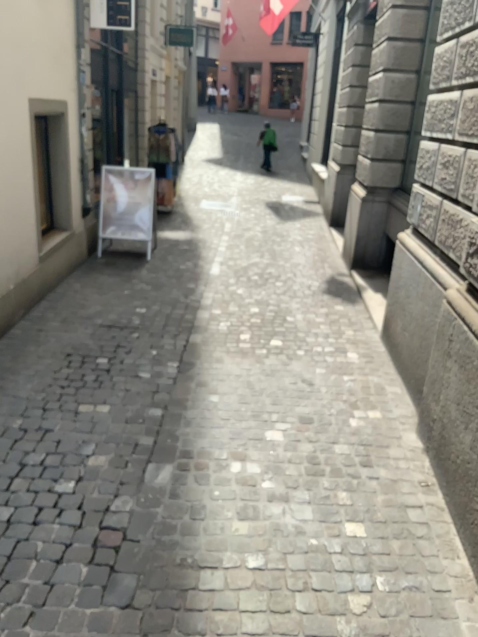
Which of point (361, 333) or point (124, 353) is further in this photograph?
point (361, 333)

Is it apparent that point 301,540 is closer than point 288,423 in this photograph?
Yes

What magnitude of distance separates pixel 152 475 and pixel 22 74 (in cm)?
345

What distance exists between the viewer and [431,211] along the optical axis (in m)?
3.44

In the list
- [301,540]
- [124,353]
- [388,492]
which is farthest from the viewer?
[124,353]

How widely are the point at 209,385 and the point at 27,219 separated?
2238mm

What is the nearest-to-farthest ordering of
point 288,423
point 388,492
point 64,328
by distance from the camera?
point 388,492 < point 288,423 < point 64,328

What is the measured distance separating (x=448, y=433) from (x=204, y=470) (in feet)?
4.08

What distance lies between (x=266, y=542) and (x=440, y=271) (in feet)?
6.03

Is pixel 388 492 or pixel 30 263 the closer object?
pixel 388 492

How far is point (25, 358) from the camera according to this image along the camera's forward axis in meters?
3.80

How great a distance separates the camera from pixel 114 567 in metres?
2.09

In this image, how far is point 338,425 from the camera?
319cm

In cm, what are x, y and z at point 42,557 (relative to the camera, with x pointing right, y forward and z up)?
(-77, 212, -97)

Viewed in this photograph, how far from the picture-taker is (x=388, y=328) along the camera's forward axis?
4.45 m

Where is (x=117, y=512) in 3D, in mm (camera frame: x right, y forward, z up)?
(-535, 2379, -890)

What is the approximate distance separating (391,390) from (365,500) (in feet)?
4.01

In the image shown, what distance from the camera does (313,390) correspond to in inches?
142

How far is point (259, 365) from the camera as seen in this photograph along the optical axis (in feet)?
12.9

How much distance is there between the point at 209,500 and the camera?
2.49 m

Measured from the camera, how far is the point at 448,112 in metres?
3.35

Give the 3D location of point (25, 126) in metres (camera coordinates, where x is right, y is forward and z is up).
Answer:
(-1.74, 4.39, 1.51)

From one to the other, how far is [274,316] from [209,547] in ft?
9.29
